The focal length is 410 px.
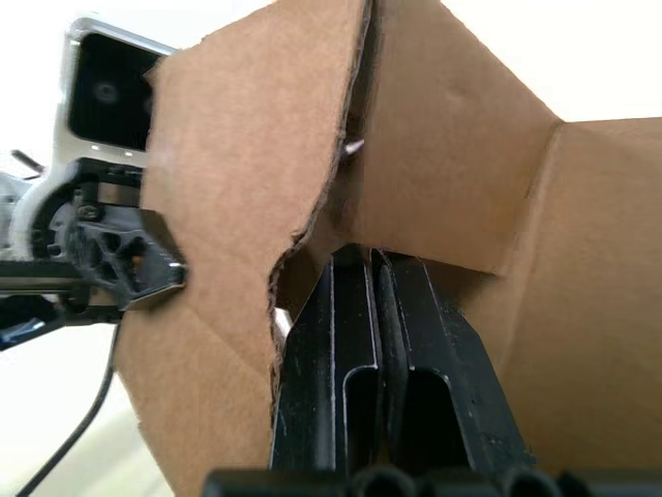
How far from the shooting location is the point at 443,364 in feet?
0.198

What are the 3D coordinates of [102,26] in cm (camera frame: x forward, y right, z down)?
(13.9, -8.0, -7.6)

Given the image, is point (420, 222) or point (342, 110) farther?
point (420, 222)

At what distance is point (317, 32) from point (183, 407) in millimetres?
80

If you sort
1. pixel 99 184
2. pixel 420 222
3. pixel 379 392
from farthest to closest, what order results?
pixel 99 184 > pixel 420 222 > pixel 379 392

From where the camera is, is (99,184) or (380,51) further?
(99,184)

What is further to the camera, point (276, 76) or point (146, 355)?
point (146, 355)

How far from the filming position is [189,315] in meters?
0.089

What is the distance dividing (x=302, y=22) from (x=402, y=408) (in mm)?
65

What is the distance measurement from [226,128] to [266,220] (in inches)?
1.05

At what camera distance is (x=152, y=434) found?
10.0 cm

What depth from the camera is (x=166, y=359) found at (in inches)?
3.83

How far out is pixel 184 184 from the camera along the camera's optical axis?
3.89 inches

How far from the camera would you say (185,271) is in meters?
0.089

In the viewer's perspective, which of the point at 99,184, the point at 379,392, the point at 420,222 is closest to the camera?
the point at 379,392

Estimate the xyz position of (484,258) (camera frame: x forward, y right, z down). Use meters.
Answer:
(0.102, 0.038, 0.003)

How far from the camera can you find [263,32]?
0.253 ft

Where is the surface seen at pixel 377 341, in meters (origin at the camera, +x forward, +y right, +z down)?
(0.064, 0.007, 0.015)

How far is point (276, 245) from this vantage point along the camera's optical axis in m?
0.068

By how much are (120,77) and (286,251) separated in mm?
124

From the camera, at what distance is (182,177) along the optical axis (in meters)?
0.100

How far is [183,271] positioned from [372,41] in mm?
60

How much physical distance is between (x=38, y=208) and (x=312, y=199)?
0.446ft
